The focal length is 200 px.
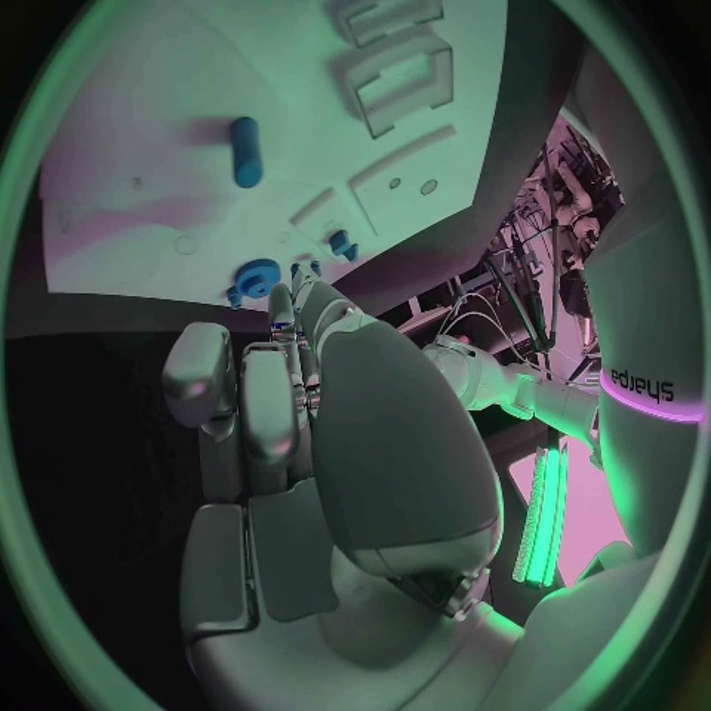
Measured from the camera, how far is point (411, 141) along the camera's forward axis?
0.436 feet

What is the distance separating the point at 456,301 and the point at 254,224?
142.8 cm

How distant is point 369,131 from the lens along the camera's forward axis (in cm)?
10.3

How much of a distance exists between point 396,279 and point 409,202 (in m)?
0.271

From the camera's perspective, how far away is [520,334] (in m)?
1.137

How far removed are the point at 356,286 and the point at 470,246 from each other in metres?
0.312

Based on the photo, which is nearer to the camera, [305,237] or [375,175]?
[375,175]

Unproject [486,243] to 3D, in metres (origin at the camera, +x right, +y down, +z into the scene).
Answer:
(0.374, -0.244, 0.440)

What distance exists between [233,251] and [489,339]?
5.340 feet

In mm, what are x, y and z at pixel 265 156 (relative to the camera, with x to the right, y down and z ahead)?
(-61, -114, 109)

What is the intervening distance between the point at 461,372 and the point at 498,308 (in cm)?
130.9

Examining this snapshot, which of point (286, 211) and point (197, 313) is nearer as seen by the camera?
point (286, 211)

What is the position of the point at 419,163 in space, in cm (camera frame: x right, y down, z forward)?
(6.8, -15.0, 15.4)

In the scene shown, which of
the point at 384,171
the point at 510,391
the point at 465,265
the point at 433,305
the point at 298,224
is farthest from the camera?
the point at 433,305

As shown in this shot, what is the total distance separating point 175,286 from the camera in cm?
17.4

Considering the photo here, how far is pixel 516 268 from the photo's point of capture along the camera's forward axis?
63.1cm

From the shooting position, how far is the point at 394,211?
219 mm

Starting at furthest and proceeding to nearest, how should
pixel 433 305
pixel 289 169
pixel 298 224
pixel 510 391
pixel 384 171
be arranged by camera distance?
1. pixel 433 305
2. pixel 510 391
3. pixel 298 224
4. pixel 384 171
5. pixel 289 169

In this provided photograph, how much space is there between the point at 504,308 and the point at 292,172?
1603 millimetres

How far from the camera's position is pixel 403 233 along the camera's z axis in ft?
0.920

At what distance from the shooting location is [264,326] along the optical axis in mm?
419

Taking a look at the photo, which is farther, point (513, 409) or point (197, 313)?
point (513, 409)

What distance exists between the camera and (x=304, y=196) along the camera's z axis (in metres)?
0.161
